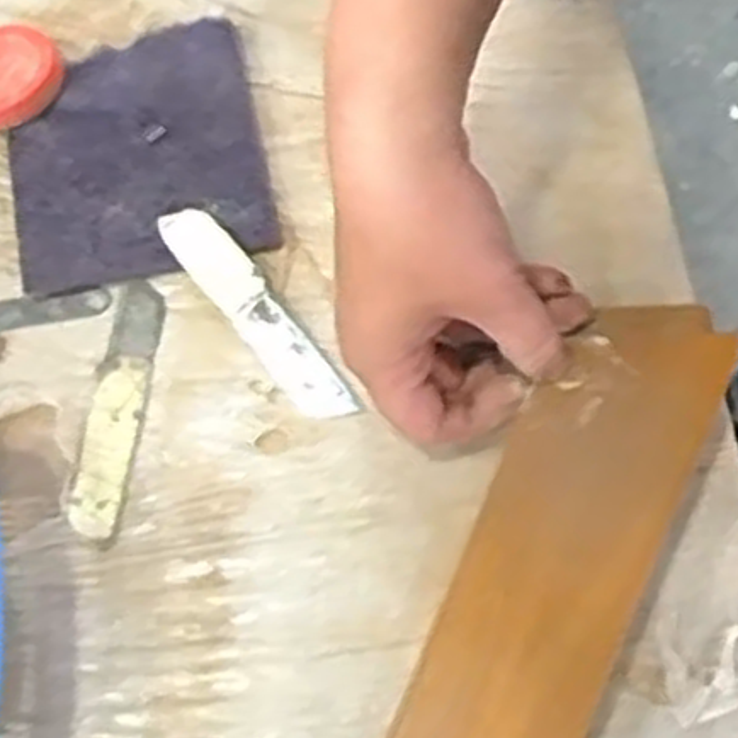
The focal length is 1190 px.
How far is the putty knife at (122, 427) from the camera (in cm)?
44.8
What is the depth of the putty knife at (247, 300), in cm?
45.9
